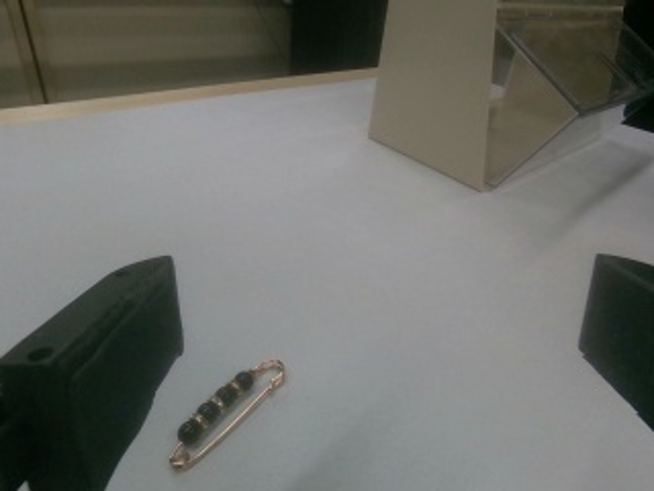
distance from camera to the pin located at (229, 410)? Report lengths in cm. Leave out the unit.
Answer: 16.9
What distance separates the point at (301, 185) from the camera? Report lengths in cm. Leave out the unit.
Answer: 32.7
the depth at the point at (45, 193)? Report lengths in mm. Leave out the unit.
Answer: 284
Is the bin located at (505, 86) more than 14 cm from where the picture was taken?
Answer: yep
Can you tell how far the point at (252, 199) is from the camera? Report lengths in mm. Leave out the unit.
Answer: 303
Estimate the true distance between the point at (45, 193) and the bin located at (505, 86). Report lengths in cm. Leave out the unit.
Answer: 31.9
